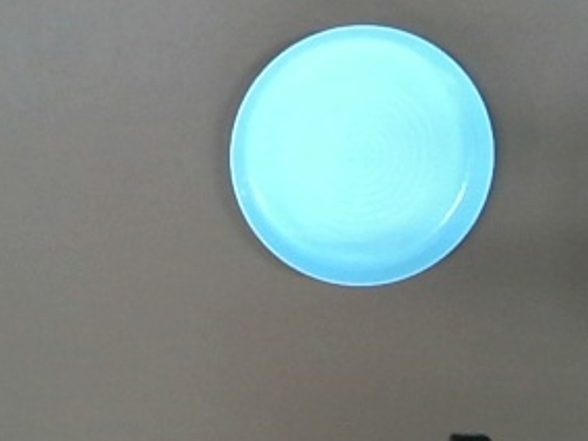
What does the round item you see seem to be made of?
It looks like glossy plastic or glazed ceramic, but I can't tell which.
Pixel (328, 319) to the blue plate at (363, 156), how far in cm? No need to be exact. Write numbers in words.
thirteen centimetres
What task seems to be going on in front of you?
No clear task is under way, though I may be about to pick something up or place something on the surface below me.
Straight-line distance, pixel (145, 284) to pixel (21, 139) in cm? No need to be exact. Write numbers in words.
fourteen centimetres
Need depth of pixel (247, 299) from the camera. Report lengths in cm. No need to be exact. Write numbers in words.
sixty-one centimetres
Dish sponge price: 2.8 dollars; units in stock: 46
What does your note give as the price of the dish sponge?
2.8 dollars
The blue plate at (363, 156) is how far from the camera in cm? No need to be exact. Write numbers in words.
fifty-eight centimetres
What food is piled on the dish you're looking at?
None, the dish is empty.
